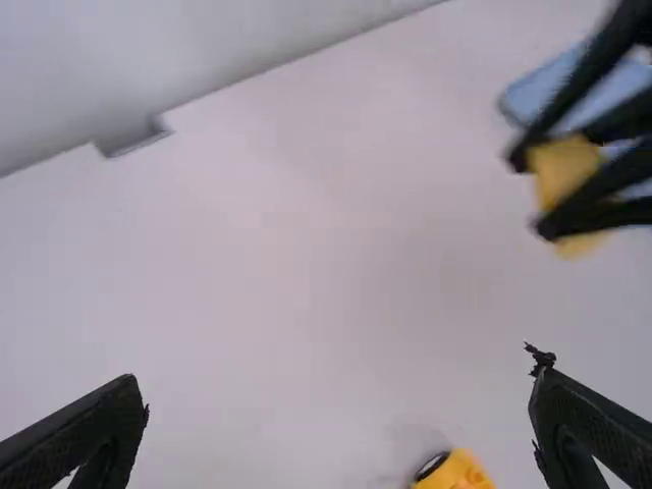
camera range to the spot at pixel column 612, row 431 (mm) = 67
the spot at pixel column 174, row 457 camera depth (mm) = 249
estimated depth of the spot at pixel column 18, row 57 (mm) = 306
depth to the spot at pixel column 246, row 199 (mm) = 365
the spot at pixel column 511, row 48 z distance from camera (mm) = 584
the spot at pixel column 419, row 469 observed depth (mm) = 267
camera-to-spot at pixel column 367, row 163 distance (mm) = 412
